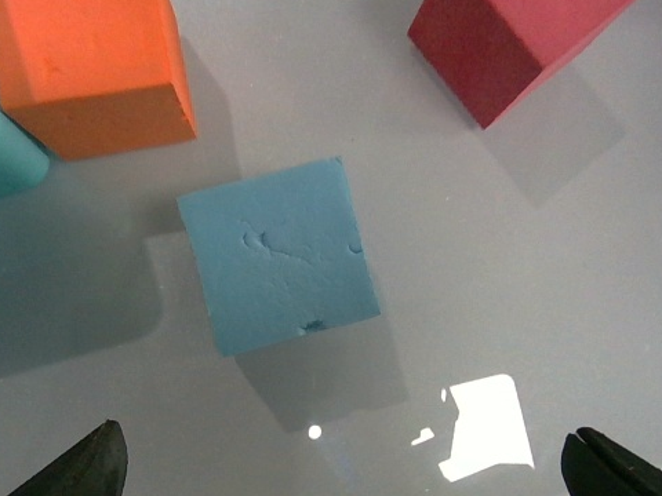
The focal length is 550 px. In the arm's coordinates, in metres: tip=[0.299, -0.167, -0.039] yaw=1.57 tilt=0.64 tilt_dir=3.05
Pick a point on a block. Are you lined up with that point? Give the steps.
Block: at (273, 237)
Going straight down, the gripper lands at: (280, 412)
Gap right in the picture ~ -0.009 m
Gap up in the picture ~ 0.062 m
Picture right, in the arm's axes = (cos(yaw), sin(yaw)) = (cos(1.57), sin(1.57)) = (0.001, 1.000)
Picture up, in the arm's axes = (-sin(yaw), cos(yaw)) = (-1.000, 0.001)
Move = gap right * picture right + gap up * picture up = -0.009 * (0.001, 1.000) + 0.062 * (-1.000, 0.001) = (-0.062, -0.009) m
New position = tip + move = (0.299, -0.167) + (-0.062, -0.009) = (0.237, -0.176) m
Distance to move = sqrt((-0.062)**2 + (-0.009)**2) = 0.063 m
Lined up (within 0.02 m)? 0.063 >= 0.02, so no
